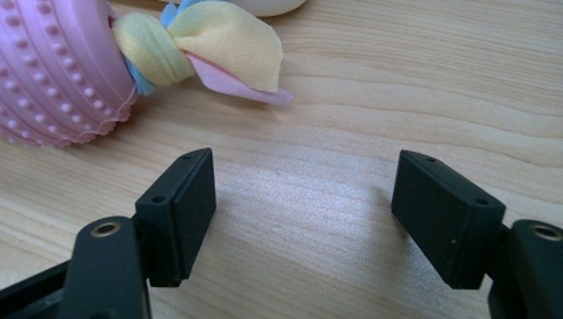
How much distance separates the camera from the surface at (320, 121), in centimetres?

12.3 cm

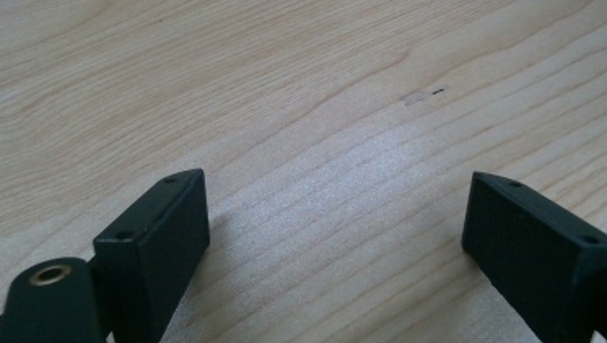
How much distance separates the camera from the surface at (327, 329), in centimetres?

9.3 cm

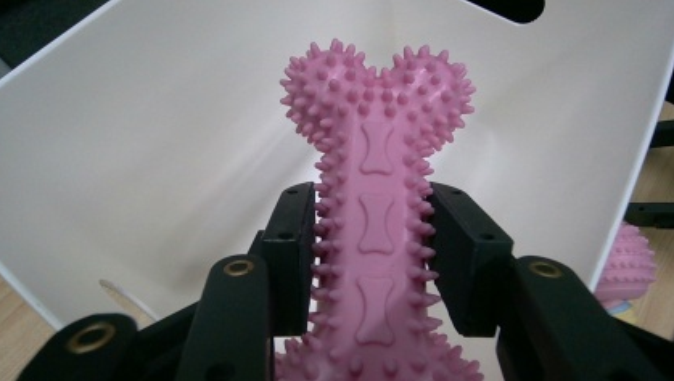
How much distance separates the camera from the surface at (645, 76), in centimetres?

13.8 cm

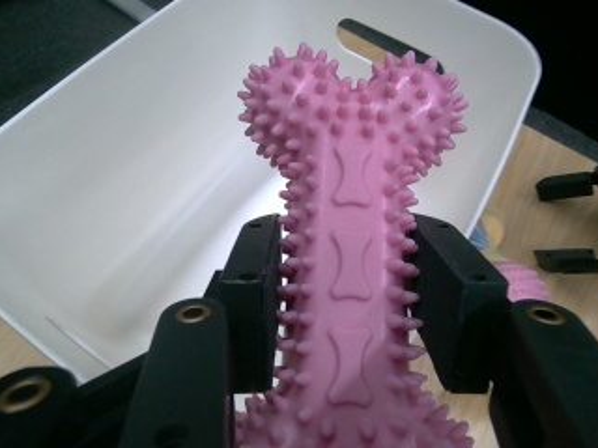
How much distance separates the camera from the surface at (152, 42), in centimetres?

21.1 cm

